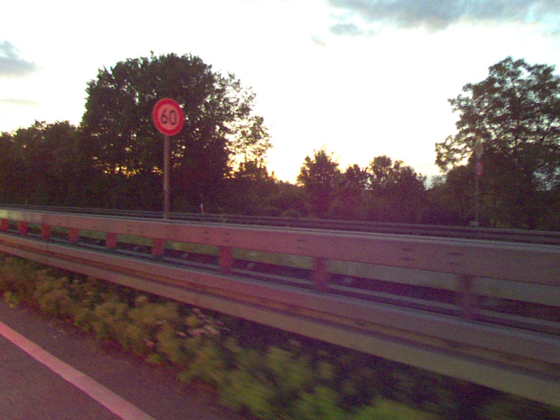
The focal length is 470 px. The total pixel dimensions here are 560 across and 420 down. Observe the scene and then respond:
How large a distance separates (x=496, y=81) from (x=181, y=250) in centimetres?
2779

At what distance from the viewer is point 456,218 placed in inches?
1153

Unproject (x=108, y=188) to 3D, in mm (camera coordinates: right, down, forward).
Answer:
(-14890, -1949, 42526)

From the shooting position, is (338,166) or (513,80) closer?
(513,80)

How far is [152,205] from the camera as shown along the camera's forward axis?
35.5 meters

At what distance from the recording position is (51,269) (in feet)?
25.3

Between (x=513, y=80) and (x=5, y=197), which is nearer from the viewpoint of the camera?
(x=513, y=80)

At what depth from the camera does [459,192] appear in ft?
99.6

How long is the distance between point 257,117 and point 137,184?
1124 cm

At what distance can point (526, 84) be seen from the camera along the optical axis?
96.4ft

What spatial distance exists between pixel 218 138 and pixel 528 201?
2147 centimetres

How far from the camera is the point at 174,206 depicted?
34.4 m

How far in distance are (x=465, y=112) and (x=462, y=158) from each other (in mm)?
4476

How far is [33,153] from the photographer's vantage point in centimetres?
5302

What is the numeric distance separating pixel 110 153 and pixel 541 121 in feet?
102

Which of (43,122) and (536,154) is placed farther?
(43,122)

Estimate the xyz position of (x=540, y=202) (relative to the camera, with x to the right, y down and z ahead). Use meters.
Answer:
(15.94, -0.39, 27.11)

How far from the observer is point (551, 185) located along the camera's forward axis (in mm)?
29097

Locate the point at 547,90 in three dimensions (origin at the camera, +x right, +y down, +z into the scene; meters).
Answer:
(17.44, -7.57, 28.44)

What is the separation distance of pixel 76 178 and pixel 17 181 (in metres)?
22.1

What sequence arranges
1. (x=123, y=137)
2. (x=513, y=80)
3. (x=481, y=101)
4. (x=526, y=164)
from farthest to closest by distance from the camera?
(x=123, y=137) > (x=481, y=101) > (x=513, y=80) > (x=526, y=164)

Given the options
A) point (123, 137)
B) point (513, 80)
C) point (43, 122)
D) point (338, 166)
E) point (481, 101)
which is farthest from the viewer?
point (43, 122)

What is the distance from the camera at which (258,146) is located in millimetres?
36274
